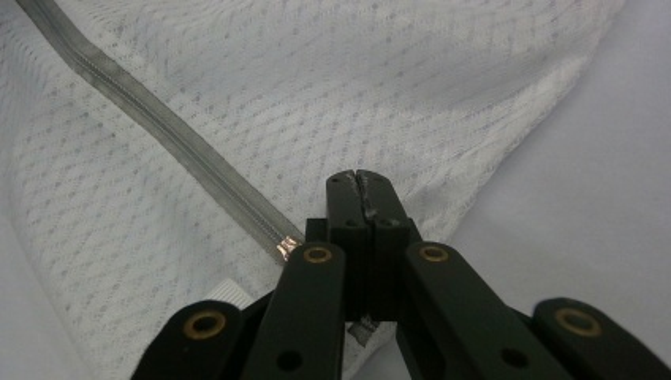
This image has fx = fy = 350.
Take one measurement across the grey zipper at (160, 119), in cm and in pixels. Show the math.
True span ~ 1.2 cm
Opposite edges: (149, 132), (169, 110)
Span in the image = sqrt((169 - 149)**2 + (132 - 110)**2) = 30 px
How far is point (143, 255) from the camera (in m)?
0.114
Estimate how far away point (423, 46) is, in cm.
12.6
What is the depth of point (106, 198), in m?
0.132
